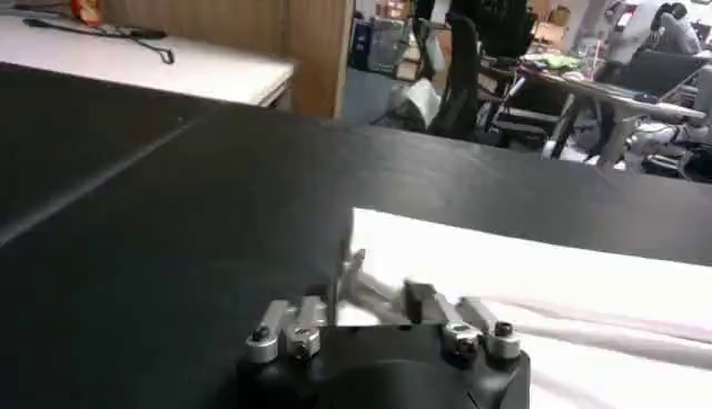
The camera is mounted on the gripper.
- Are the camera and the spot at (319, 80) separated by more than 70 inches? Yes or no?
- no
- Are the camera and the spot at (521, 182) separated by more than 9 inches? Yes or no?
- yes
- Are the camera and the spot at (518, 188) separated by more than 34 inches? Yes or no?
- no
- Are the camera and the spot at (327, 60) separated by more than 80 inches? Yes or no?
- no
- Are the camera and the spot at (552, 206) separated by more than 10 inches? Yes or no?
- yes
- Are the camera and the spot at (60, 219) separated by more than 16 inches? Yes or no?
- no
